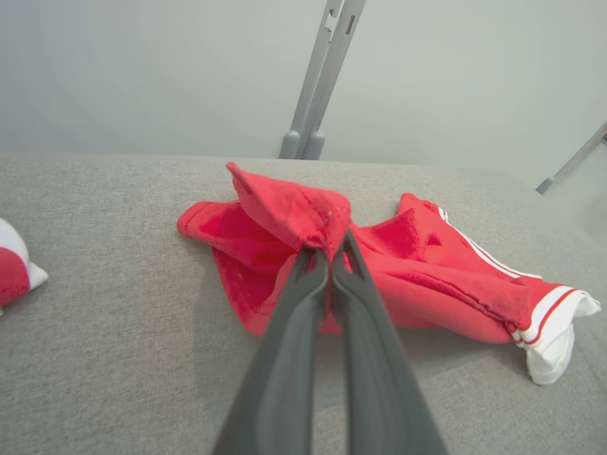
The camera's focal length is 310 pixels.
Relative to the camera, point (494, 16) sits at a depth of 0.650 metres.
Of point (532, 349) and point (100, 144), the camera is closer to point (532, 349).
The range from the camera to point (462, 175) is 0.561 metres.
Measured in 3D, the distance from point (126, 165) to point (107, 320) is 0.183 metres.
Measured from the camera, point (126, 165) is 0.325 metres away.
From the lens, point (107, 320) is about 0.204 metres away.
